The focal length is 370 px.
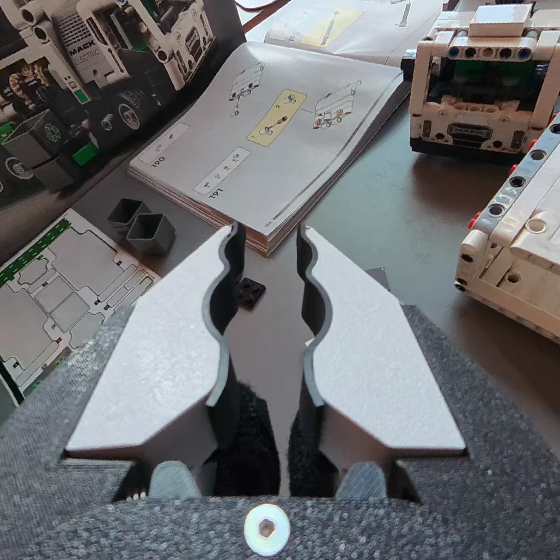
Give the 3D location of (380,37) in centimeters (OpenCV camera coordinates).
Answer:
(8.9, -21.7, 32.7)

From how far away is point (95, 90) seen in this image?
0.297 metres

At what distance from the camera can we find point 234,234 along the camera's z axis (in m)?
0.123

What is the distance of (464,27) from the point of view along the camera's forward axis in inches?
7.71

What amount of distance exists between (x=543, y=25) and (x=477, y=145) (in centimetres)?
6.1

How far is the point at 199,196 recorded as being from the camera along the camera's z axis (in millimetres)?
284

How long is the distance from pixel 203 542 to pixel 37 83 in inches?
12.97

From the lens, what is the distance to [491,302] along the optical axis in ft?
0.603

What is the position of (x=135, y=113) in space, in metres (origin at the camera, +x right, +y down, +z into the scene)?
(-0.131, -0.152, 0.330)

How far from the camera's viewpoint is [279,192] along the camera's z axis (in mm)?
264

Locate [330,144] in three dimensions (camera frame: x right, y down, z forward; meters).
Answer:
(0.037, -0.102, 0.275)

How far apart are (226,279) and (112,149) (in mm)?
289

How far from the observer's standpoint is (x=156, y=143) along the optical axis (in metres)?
0.336

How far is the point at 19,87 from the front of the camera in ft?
0.857

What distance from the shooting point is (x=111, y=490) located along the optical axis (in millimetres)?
58
